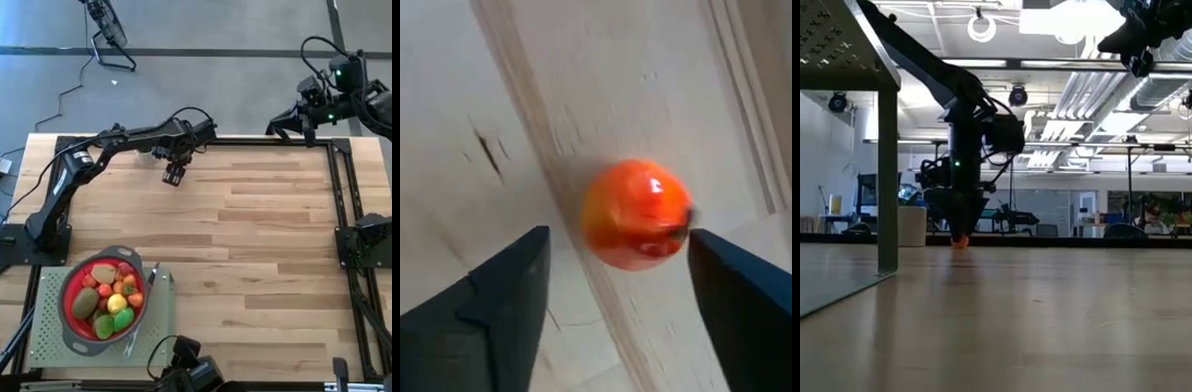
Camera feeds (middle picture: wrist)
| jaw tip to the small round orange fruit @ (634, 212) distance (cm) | 1.2 |
